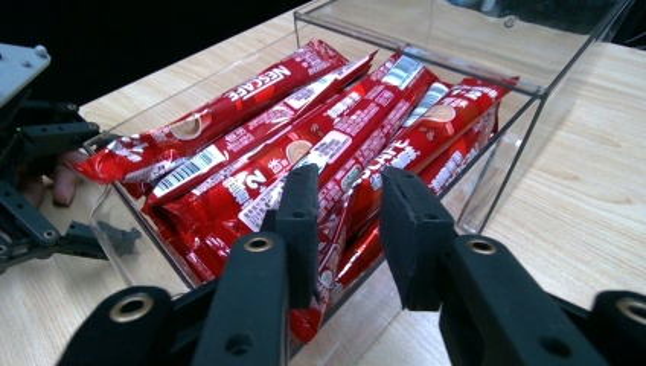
<question>Find the depth of the point at x=424, y=57.
a) 3.7 inches b) 6.7 inches</question>
<answer>b)</answer>
<question>How far back is the point at x=229, y=77 relative to the point at x=163, y=170, as seen by the camera?
a) 2.0 inches b) 1.4 inches</question>
<answer>a)</answer>
<question>What's the depth of the point at x=331, y=333 in this frame?
a) 4.1 inches b) 17.0 inches c) 34.7 inches d) 8.3 inches</question>
<answer>a)</answer>
<question>Which is closer to where the photo was taken from, the point at x=110, y=104 or the point at x=524, y=23?
a) the point at x=110, y=104 b) the point at x=524, y=23</question>
<answer>b)</answer>
<question>Quick one: depth of the point at x=538, y=258?
a) 8.1 inches b) 11.7 inches</question>
<answer>a)</answer>
<question>Not the pixel distance, the real one: how far is the point at x=538, y=258 from the point at x=110, y=104?
a) 7.8 inches b) 16.8 inches</question>
<answer>b)</answer>
